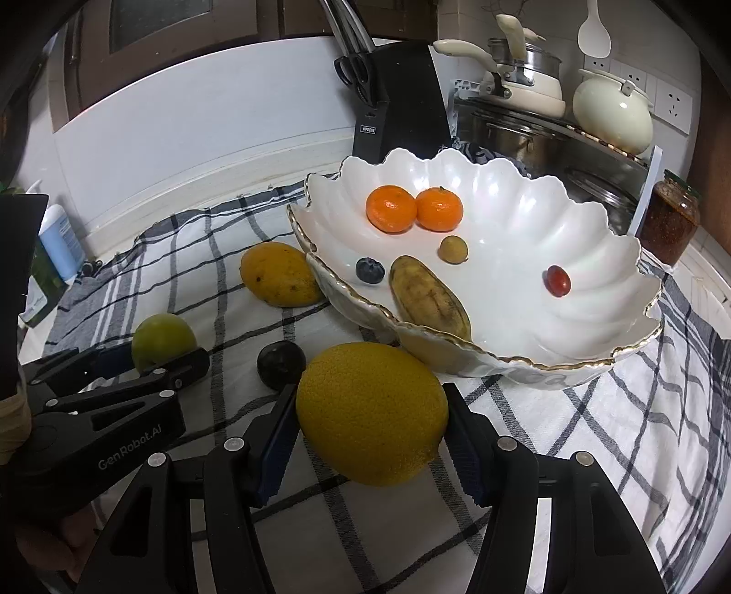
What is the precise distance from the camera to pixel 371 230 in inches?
9.71

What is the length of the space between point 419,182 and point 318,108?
274 mm

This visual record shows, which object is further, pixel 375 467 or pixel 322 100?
pixel 322 100

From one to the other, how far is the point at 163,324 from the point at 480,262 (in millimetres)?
244

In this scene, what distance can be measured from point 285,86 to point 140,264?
0.345 metres

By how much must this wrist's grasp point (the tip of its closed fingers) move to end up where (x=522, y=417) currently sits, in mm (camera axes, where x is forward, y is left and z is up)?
(10, -88, -23)

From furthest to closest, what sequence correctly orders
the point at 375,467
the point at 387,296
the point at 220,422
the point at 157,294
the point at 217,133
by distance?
1. the point at 217,133
2. the point at 157,294
3. the point at 387,296
4. the point at 220,422
5. the point at 375,467

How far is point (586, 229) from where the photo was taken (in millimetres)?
208

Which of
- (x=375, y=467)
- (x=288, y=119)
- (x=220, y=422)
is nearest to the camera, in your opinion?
(x=375, y=467)

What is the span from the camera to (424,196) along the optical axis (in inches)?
9.62

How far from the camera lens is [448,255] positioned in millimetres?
217

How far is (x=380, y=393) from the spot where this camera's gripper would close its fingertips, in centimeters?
4.2

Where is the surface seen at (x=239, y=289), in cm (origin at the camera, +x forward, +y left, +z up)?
(22.0, 10.9, 2.1)

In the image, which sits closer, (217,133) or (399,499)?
(399,499)

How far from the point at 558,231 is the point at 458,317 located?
19.9cm

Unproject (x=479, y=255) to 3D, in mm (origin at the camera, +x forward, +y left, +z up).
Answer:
(236, -98, 53)

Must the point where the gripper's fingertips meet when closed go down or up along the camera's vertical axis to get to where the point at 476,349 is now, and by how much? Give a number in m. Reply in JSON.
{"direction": "up", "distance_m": 0.025}

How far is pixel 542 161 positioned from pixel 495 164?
0.757ft

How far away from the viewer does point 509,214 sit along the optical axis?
0.267 metres

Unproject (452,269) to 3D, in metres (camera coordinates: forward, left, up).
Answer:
(0.221, -0.067, 0.036)

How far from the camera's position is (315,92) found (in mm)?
359

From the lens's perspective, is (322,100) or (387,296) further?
(322,100)

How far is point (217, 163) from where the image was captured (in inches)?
14.10

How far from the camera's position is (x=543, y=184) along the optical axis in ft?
0.795

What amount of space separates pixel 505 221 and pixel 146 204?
50.8 cm

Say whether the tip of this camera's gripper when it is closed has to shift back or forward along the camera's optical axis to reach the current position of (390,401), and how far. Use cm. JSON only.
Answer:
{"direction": "back", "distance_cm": 4.3}

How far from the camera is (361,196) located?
24.9cm
